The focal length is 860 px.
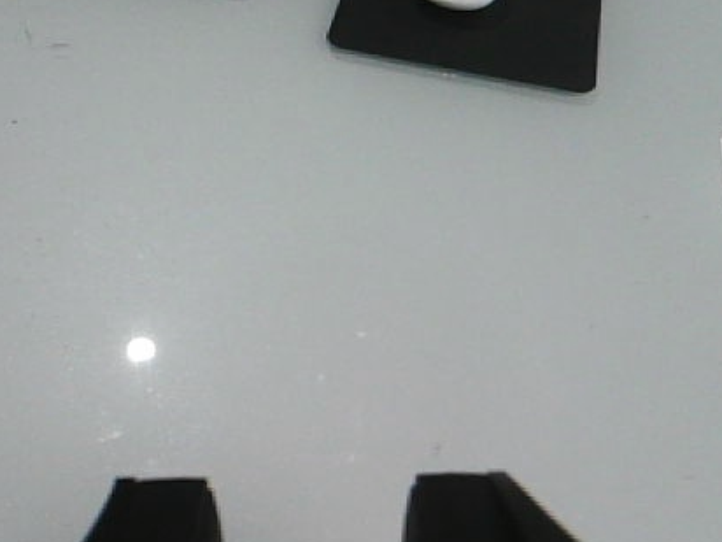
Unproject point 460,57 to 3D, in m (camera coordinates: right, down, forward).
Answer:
(0.060, -0.130, 0.541)

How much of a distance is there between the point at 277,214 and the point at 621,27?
0.909 feet

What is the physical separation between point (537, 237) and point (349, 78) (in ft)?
0.501

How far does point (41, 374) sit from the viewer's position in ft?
1.232

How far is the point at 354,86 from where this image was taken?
51.9 centimetres

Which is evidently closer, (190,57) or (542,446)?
(542,446)

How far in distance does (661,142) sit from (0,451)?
0.390 m

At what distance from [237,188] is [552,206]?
0.554 ft

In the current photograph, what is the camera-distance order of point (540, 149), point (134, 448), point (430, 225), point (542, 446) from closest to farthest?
point (134, 448), point (542, 446), point (430, 225), point (540, 149)

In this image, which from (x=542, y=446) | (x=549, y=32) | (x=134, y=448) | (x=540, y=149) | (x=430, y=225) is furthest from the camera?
(x=549, y=32)

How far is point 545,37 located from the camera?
0.562 meters

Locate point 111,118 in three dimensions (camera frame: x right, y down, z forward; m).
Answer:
(-0.140, -0.086, 0.481)

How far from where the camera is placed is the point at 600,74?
1.796 feet

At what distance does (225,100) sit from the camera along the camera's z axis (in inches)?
19.67

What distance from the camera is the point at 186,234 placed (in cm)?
43.5

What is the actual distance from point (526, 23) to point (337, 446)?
32.6 cm

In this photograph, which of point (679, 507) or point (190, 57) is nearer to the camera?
point (679, 507)

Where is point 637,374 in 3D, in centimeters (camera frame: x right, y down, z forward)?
(12.7, 4.8, 41.2)

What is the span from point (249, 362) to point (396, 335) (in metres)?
0.071

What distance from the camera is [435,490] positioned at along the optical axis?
106 millimetres

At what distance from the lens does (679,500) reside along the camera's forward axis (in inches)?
14.75

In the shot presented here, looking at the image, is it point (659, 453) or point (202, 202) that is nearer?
point (659, 453)

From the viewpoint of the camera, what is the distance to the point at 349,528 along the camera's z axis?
0.349 metres
